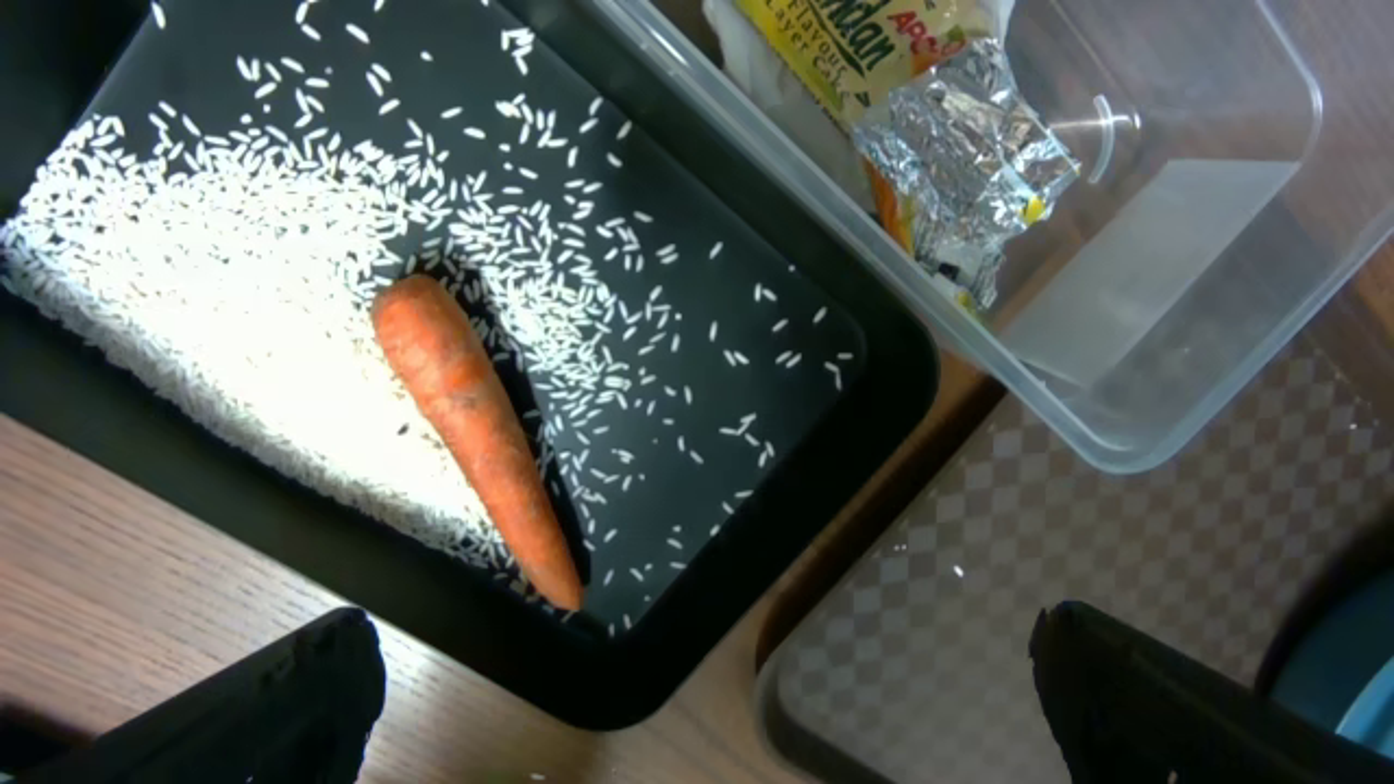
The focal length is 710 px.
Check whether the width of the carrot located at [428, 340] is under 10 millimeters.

no

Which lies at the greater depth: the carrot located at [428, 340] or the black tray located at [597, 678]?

Looks like the black tray.

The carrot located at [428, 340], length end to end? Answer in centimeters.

Probably 13 centimeters.

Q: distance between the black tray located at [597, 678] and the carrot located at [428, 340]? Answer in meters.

Best guess: 0.15 meters.

